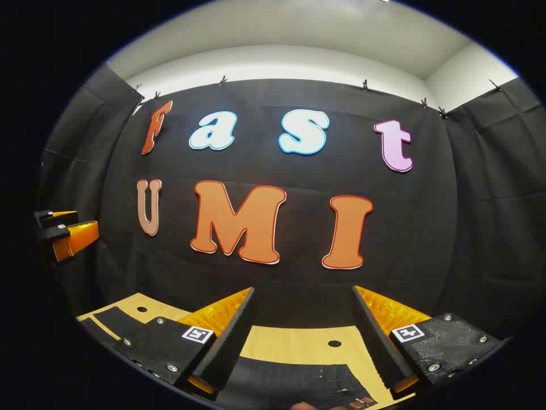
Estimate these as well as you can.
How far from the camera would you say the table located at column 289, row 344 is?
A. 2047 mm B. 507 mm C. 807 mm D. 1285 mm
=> B
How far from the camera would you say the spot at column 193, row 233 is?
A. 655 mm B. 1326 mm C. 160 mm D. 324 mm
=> A
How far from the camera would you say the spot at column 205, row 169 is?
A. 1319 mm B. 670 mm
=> B
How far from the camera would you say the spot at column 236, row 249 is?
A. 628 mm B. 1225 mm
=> A
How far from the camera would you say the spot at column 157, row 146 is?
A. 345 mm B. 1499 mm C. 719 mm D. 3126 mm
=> C
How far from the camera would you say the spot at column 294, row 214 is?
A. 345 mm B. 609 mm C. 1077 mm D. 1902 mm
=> B
